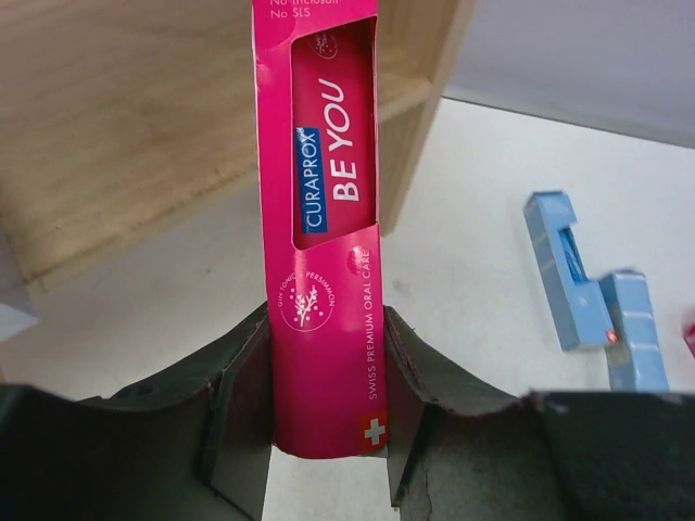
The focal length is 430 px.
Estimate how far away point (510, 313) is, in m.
0.43
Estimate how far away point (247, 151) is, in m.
0.23
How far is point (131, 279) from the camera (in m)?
0.42
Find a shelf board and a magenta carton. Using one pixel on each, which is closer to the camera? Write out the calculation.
Shelf board: at (128, 113), depth ≈ 23.3 cm
Magenta carton: at (312, 46), depth ≈ 12.7 cm
Depths: 12.7 < 23.3
Answer: magenta carton
